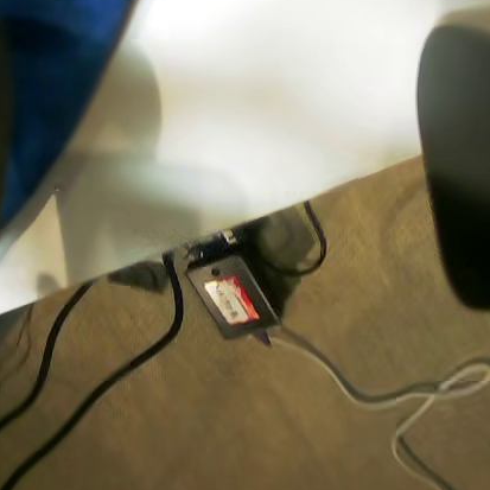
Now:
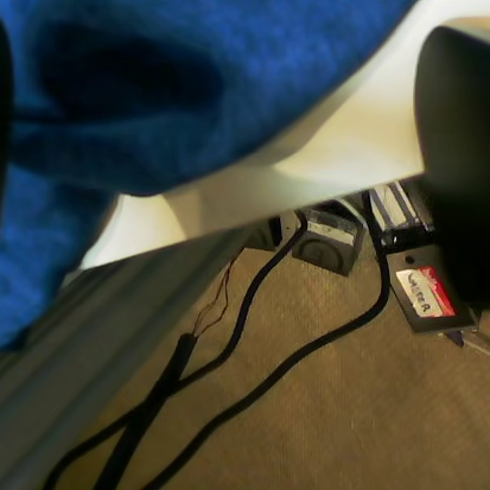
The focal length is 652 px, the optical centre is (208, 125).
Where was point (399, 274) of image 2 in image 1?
[207, 286]
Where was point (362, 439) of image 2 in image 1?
[191, 445]
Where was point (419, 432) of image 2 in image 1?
[241, 429]
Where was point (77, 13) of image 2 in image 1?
out of view
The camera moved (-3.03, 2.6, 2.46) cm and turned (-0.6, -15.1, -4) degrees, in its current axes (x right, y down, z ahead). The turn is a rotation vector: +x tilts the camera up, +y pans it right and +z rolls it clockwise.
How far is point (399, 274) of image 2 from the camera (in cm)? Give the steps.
Match in image 1: (207, 286)
Lens distortion: small
With the camera's turn undone = (207, 286) rotated by (0.6, 15.1, 4) degrees = (371, 290)
Shift in x = 371 - 399 = -28 px
Pixels from centre = 371 - 208 = 163 px
Depth = (focal length * move right - pixels from centre * move ahead) / shift = (652 * (-3.03) - 163 * 2.46) / (-28) = (-1975.56 - 400.98) / (-28) = -2376.54 / (-28) = 84.9 cm
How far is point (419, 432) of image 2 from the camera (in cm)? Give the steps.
Match in image 1: (241, 429)
Lens distortion: small
With the camera's turn undone = (241, 429) rotated by (0.6, 15.1, 4) degrees = (396, 442)
Shift in x = 396 - 419 = -23 px
Pixels from centre = 396 - 208 = 188 px
Depth = (focal length * move right - pixels from centre * move ahead) / shift = (652 * (-3.03) - 188 * 2.46) / (-23) = (-1975.56 - 462.48) / (-23) = -2438.04 / (-23) = 106.0 cm
